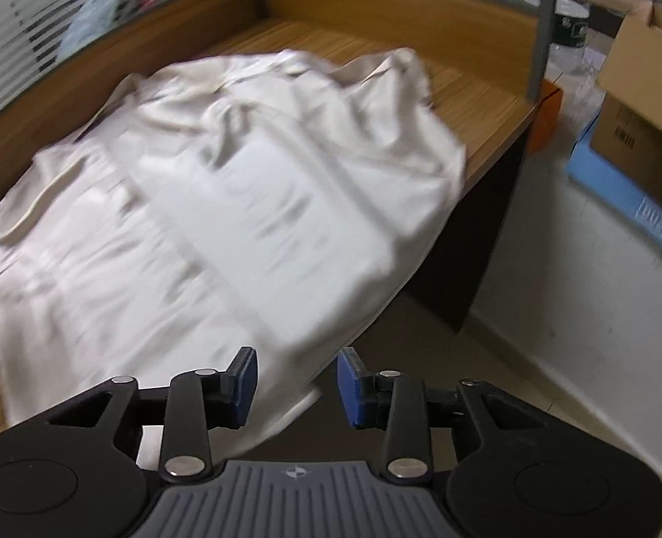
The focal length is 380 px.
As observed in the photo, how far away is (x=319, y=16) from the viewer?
22.17 inches

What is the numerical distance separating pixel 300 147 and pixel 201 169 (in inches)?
4.84

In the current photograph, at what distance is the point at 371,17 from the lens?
0.495 m

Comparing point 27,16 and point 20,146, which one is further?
point 20,146

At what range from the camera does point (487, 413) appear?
6.8 cm

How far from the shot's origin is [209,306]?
12.62 inches

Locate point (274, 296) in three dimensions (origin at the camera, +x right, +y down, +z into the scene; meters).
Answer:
(-0.046, 0.022, 0.305)

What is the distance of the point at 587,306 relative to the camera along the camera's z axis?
568 mm

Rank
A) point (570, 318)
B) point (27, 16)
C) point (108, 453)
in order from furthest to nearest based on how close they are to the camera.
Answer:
point (570, 318) > point (27, 16) > point (108, 453)

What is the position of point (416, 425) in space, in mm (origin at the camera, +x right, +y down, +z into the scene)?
(16, 29, 66)

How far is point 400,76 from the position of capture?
43.3cm

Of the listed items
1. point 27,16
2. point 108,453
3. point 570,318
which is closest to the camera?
point 108,453

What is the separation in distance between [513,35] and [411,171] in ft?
0.825

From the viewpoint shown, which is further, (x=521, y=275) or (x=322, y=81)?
(x=521, y=275)

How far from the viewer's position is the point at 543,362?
769 millimetres

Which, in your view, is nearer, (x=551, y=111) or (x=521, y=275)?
(x=551, y=111)

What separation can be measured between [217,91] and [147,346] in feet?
1.252

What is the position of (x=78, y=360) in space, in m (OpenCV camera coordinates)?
(-0.244, 0.091, 0.303)

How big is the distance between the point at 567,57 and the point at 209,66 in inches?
27.10

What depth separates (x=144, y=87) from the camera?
0.558m

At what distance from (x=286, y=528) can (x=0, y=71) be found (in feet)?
2.307

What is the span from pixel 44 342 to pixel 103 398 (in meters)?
0.358

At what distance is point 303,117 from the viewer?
42.4 cm
